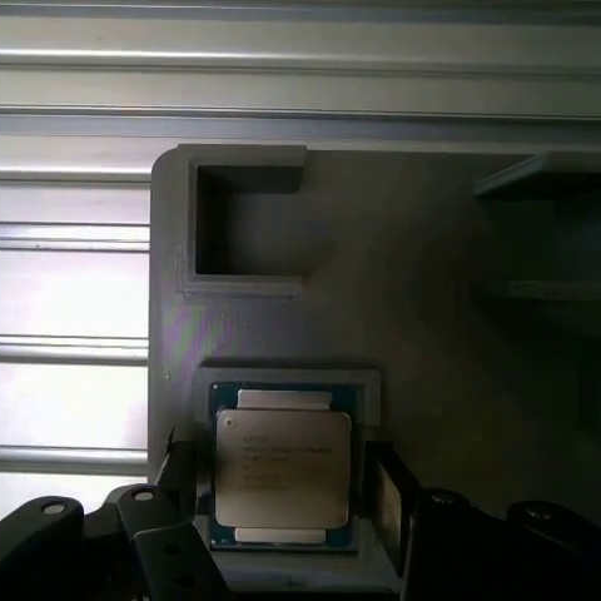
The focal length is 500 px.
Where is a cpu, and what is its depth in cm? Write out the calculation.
Pixel: (282, 466)
Edges: (285, 383), (285, 547)
Size in the image = 547 − 383 = 164 px
Physical size ≈ 5.3 cm
Distance from the camera = focal length × physical size / size in the image = 500 × 5.3 / 164 = 16.2 cm
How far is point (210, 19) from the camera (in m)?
0.169
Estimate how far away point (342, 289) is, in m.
0.164
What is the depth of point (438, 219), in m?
0.163
